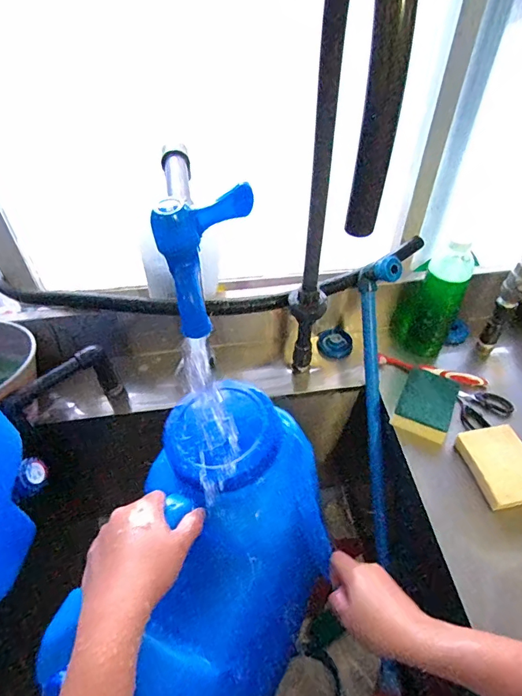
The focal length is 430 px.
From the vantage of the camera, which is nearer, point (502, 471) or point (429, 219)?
point (502, 471)

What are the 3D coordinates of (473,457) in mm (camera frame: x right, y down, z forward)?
(272, 141, 554)

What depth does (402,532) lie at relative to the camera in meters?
0.639

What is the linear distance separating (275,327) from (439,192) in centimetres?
33.1

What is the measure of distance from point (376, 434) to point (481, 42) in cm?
54.2

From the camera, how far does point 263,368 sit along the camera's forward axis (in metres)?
0.699

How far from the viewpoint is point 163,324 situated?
2.193ft

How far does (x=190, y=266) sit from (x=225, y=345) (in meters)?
0.432

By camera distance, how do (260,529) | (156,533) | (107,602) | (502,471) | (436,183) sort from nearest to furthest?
(107,602), (156,533), (260,529), (502,471), (436,183)

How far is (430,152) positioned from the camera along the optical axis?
63.5 cm

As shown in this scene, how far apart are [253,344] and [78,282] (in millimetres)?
345

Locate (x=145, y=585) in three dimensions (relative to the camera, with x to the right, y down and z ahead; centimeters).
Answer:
(-8.7, 17.8, 32.5)

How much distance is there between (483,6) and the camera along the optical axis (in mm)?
512

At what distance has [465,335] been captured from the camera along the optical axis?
714 millimetres

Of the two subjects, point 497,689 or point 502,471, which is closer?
point 497,689

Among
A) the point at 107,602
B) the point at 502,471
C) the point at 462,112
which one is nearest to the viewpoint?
the point at 107,602

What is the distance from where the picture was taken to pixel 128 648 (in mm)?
296

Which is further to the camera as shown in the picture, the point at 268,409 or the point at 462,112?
the point at 462,112

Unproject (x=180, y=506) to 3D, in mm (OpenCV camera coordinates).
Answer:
(-76, 149, 406)

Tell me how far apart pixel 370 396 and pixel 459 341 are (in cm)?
19.2

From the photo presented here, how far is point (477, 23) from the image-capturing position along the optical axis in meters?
0.523

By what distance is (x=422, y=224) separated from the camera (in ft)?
2.309

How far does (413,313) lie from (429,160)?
0.228m
